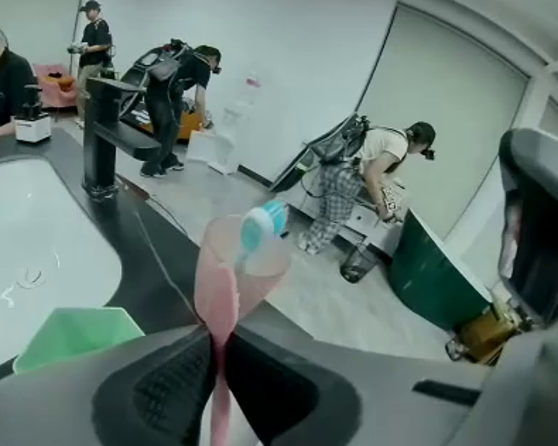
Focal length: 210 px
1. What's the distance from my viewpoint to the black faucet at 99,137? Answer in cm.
21.8 centimeters.
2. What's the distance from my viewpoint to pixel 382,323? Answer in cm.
159.1 centimeters.
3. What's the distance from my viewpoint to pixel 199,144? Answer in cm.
234.1 centimeters.
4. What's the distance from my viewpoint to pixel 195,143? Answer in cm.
231.4 centimeters.
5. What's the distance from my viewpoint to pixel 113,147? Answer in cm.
25.0 centimeters.
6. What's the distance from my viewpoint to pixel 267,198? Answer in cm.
245.3 centimeters.
